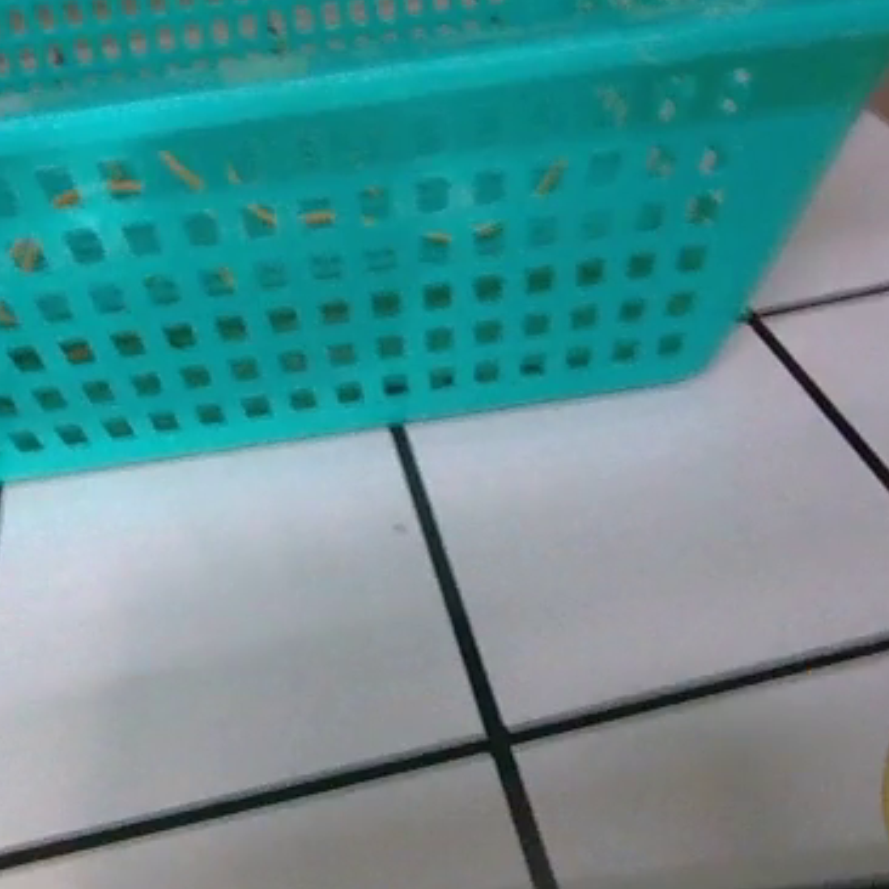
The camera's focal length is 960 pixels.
What's the along-axis gap between the gripper tips and the teal basket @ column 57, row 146, in metres? No need to be exact. Digits only. 0.08
Estimate how far the teal basket sits to the left or right of the gripper tips. Give it in metres. No need to be exact. left by 0.05
The teal basket - up or down from the tool axis in the wrist image? up
